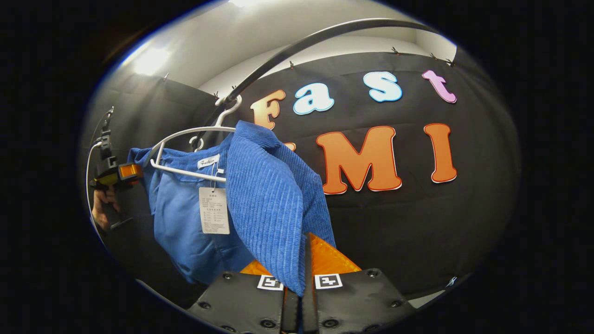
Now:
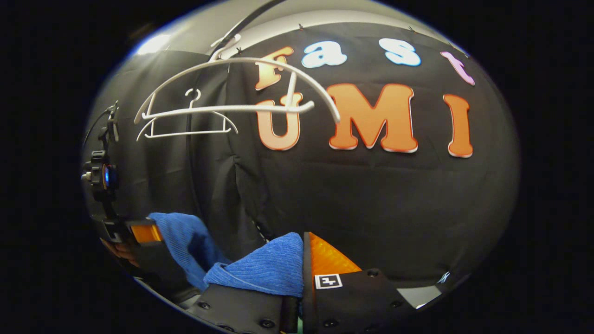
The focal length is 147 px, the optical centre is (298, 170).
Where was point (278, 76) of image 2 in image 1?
[272, 123]
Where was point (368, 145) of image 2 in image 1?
[357, 189]
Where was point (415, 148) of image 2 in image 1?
[399, 185]
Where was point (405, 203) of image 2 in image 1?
[396, 234]
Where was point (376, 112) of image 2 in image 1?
[362, 158]
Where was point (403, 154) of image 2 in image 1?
[390, 191]
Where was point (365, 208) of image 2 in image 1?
[360, 243]
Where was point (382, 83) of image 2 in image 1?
[366, 127]
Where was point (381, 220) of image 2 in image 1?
[376, 251]
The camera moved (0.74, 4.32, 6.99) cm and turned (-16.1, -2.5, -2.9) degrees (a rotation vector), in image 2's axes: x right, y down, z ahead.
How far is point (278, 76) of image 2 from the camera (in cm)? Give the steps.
Same point in image 1: (272, 123)
Lens distortion: too large to triangulate
Estimated depth ≈ 64.1 cm
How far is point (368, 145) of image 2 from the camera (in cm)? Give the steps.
Same point in image 1: (357, 189)
Lens distortion: too large to triangulate
Estimated depth ≈ 51.7 cm
